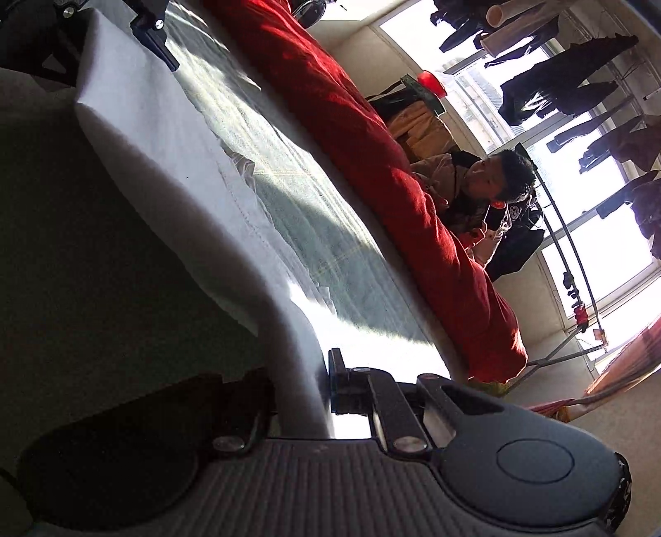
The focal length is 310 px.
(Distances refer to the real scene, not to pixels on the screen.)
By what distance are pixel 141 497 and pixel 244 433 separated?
2.8cm

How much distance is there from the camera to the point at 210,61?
458mm

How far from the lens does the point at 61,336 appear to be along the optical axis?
0.12m

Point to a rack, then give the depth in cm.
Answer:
(569,281), 172.1 cm

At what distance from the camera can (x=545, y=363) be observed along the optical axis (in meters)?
1.72

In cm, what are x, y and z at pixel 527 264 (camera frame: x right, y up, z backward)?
(157.9, 16.0, -199.3)

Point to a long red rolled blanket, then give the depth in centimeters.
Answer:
[372,145], 65.4 centimeters

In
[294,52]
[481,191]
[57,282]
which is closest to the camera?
[57,282]

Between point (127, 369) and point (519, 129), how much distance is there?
104.34 inches

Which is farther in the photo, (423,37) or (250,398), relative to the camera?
(423,37)

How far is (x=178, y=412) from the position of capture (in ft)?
0.22

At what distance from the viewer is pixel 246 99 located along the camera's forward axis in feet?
1.58

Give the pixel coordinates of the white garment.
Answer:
(156,135)

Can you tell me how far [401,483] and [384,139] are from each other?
77.2 centimetres

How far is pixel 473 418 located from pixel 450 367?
2.051ft

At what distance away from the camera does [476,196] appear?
2.920ft

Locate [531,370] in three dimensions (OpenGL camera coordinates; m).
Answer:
(1.516, -0.613, -1.805)

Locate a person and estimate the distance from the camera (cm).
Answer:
(488, 185), 85.1 cm

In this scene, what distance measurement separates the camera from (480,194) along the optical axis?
0.88 m

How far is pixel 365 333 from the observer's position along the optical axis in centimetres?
39.3

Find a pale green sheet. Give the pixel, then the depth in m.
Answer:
(322, 232), 0.428 m

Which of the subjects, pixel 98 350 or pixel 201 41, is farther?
pixel 201 41
